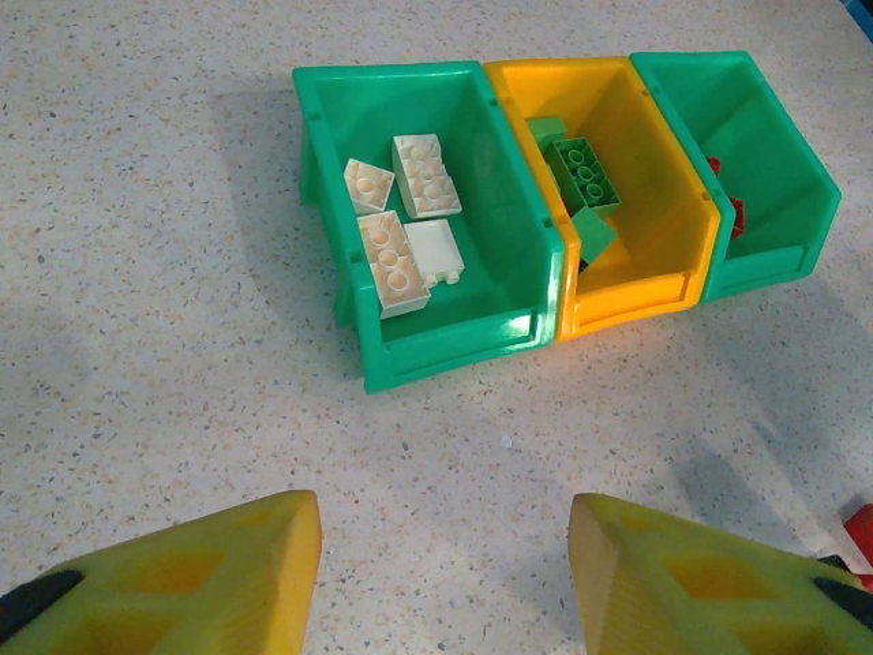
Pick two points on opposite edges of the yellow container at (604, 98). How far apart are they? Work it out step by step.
True size ≈ 18.5 cm
Edges: (580, 58), (648, 315)
Size in pixels = √((648 − 580)² + (315 − 58)²) = 266 px
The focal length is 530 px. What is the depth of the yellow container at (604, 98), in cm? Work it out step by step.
Depth = focal length × true size / size in pixels = 530 × 18.5 / 266 = 36.9 cm
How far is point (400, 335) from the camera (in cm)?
33.2
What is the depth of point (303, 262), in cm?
33.8
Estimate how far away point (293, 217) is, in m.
0.349
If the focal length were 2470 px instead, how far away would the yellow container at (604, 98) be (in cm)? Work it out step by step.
Depth = focal length × true size / size in pixels = 2470 × 18.5 / 266 = 171.8 cm
